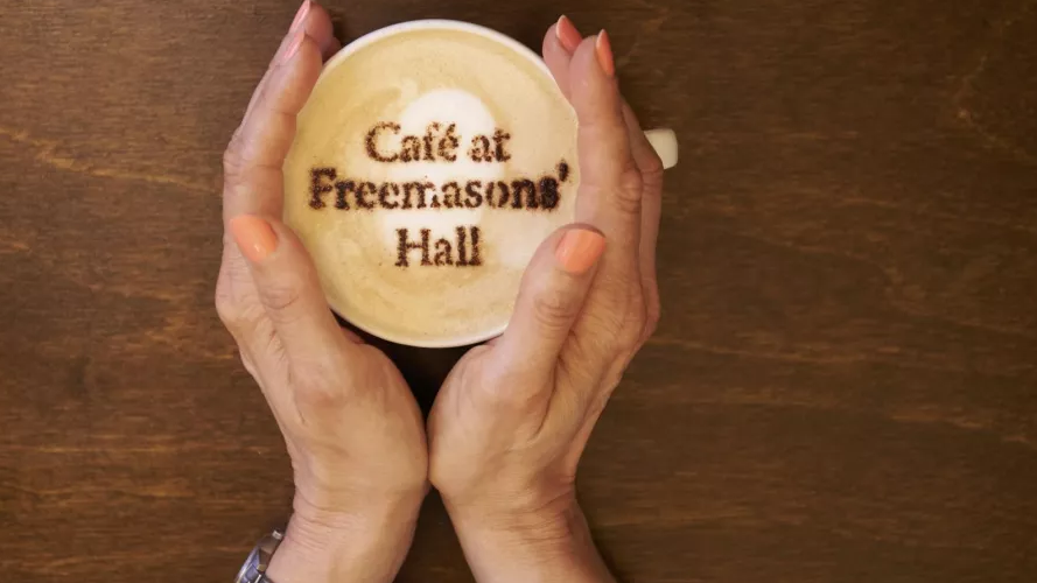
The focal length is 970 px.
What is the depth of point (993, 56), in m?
0.347
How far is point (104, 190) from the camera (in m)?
0.345
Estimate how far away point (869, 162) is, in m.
0.349
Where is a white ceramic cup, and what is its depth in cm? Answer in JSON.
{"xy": [533, 60], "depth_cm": 30.3}
